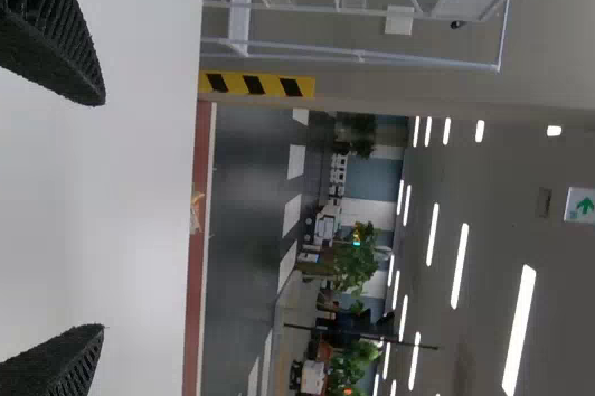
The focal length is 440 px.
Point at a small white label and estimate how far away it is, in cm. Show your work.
Location: (586, 206)
Endpoints: (584, 222), (588, 188)
Span in the image = sqrt((588 - 584)^2 + (222 - 188)^2) = 34 px
True span ≈ 22.4 cm
Depth = focal length * true span / span in the image = 440 * 22.4 / 34 = 289.9 cm
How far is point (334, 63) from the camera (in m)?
2.091
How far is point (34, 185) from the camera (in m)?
0.337
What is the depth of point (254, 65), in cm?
215.3
